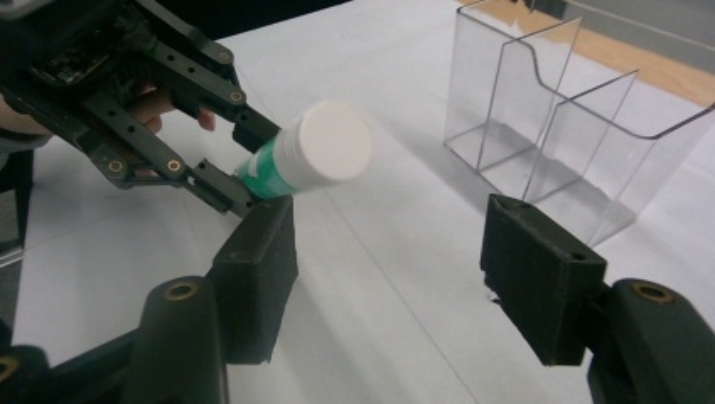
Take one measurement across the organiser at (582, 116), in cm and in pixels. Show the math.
Physical size ≈ 13.0 cm
Edges: (451, 80), (683, 157)
Apparent size = √((683 − 451)² + (157 − 80)²) = 244 px
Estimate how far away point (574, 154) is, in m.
0.177
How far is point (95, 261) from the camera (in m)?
0.236
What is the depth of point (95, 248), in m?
0.244
